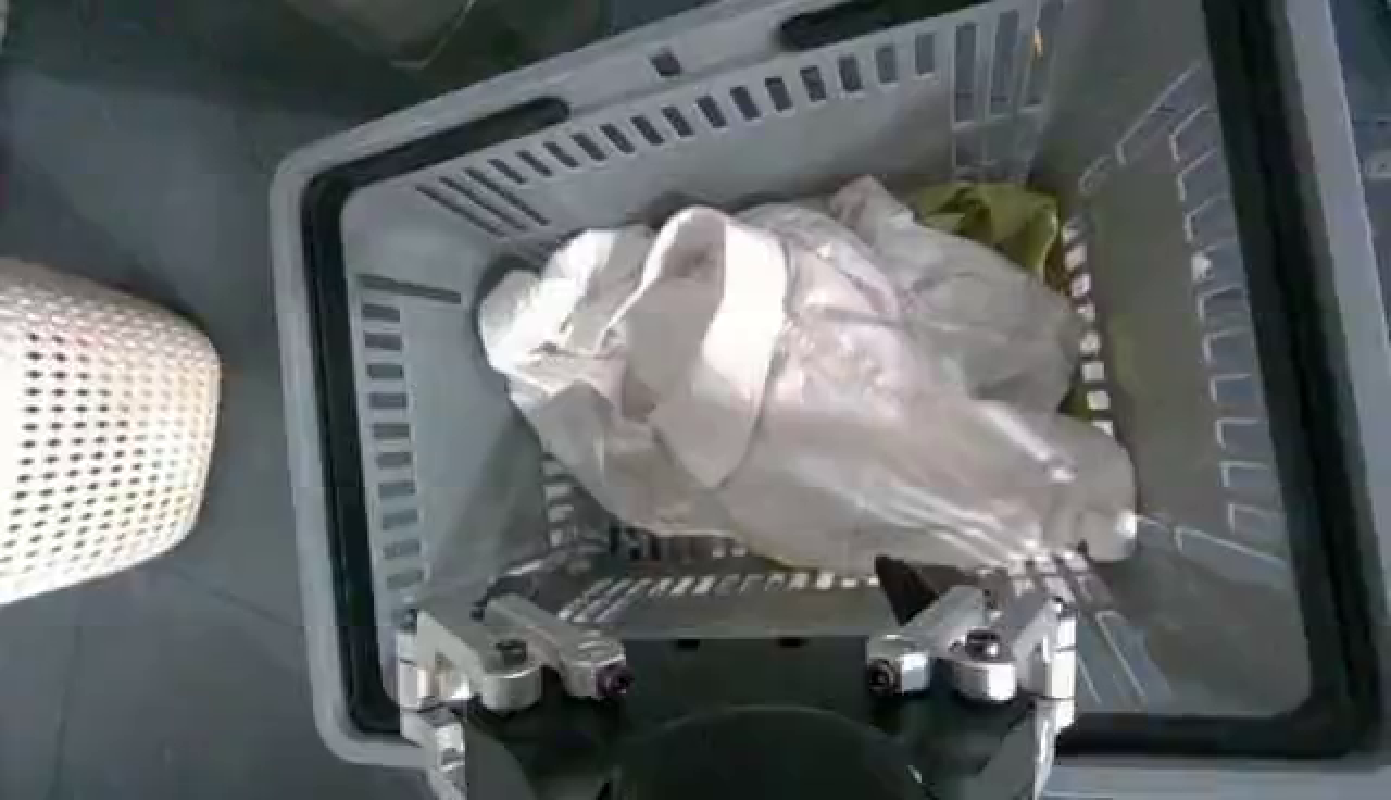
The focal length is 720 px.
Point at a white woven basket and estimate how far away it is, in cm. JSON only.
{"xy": [109, 368], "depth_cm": 55.2}
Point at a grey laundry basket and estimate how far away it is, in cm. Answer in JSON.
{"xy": [755, 101], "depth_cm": 29.0}
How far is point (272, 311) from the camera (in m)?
0.60
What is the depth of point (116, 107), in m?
0.65
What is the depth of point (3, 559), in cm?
50.4
